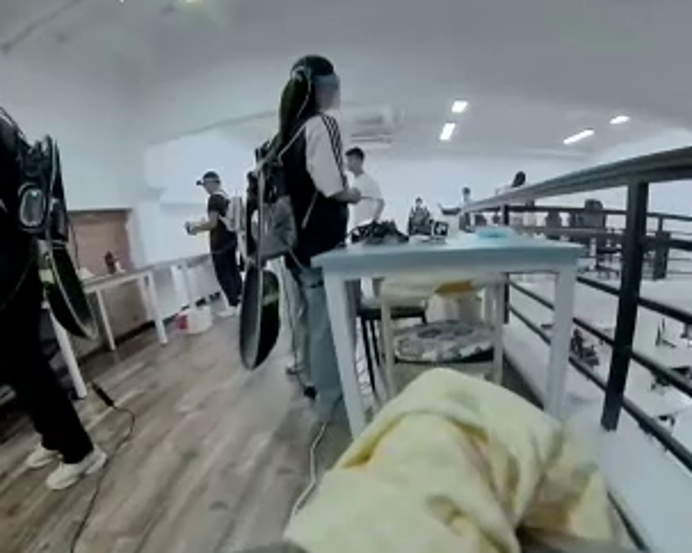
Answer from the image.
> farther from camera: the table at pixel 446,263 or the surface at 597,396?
surface at 597,396
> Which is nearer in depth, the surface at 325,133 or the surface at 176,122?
surface at 325,133
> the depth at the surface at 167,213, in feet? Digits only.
14.5
